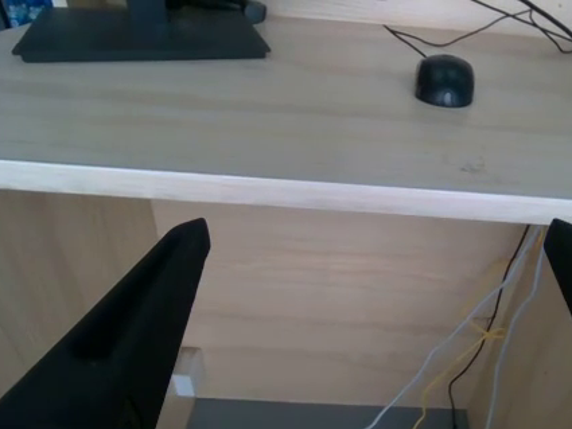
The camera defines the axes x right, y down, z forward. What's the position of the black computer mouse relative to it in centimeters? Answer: [8.5, -14.9, 36.3]
